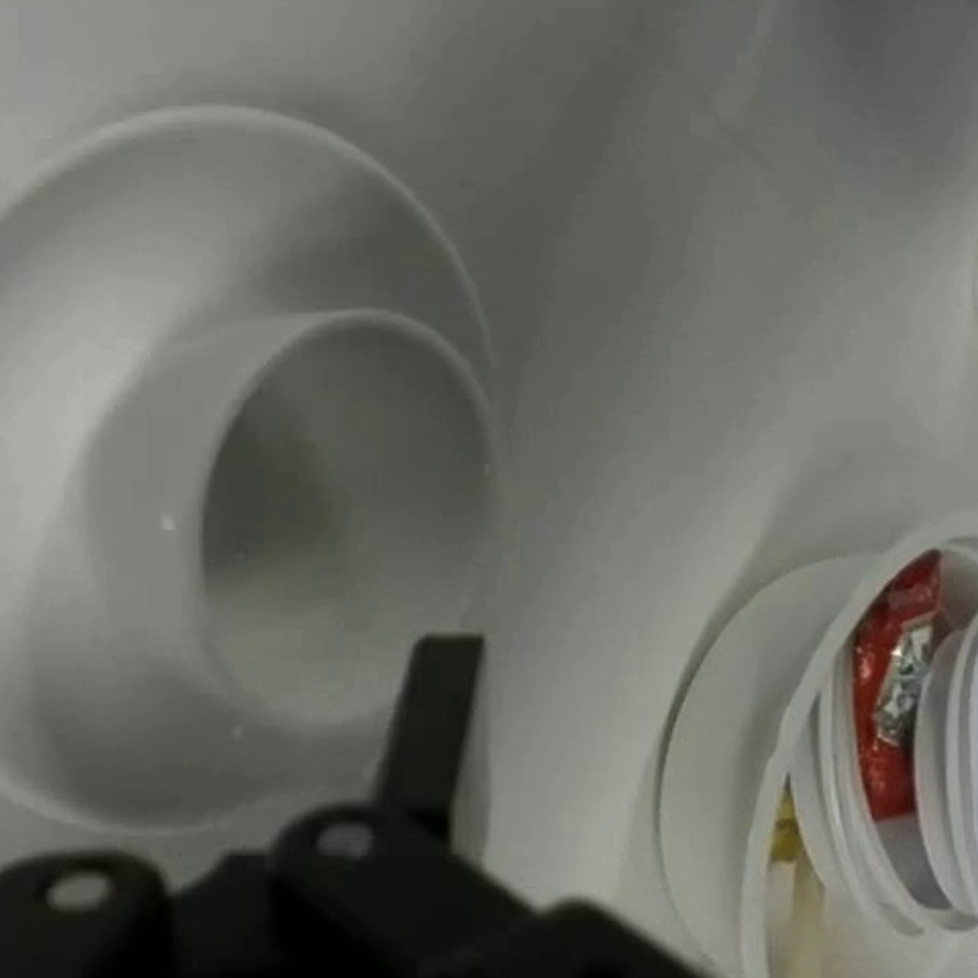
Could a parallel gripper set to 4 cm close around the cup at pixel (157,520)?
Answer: no
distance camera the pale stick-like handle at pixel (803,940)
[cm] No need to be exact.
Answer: 36
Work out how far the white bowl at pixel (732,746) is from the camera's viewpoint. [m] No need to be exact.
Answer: 0.37
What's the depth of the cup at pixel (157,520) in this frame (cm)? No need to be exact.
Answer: 23
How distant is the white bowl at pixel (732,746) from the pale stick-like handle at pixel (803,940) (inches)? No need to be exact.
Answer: 2
